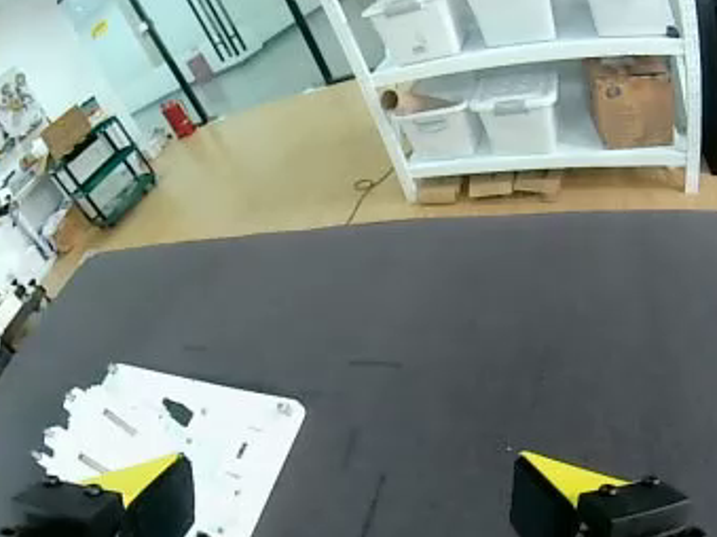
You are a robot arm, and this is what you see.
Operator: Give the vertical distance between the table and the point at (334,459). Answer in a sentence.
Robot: Relative to the table, the height of the point at (334,459) is 0.0 cm.
